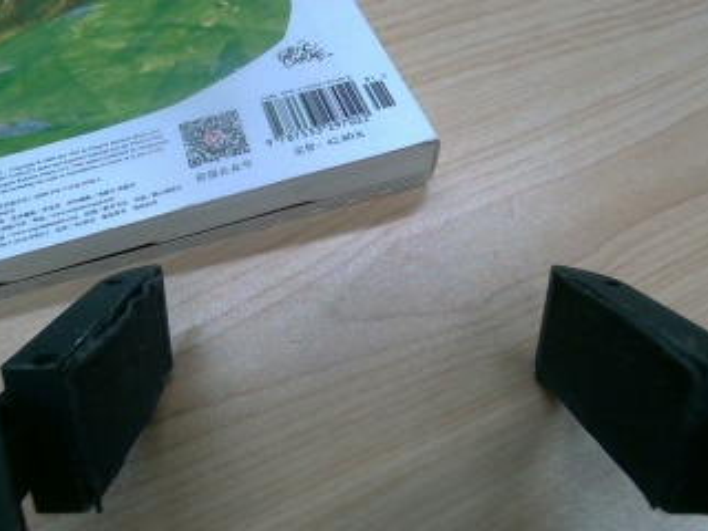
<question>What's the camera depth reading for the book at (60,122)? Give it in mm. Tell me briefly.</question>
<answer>The camera is 111 millimeters from the book at (60,122).</answer>
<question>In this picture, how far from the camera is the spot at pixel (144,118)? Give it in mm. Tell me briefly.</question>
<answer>Around 113 millimeters.</answer>
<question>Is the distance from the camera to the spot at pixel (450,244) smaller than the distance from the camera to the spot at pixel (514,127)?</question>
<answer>Yes.</answer>
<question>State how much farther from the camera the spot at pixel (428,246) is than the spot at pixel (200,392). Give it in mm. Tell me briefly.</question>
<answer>by 22 millimeters</answer>
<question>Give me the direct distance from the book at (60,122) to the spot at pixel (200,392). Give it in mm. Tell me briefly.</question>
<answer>Just about 74 millimeters.</answer>
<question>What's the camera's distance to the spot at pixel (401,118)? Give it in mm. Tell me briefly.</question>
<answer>It's roughly 119 millimeters from the lens.</answer>
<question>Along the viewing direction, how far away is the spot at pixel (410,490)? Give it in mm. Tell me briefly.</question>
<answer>About 93 millimeters from the camera.</answer>
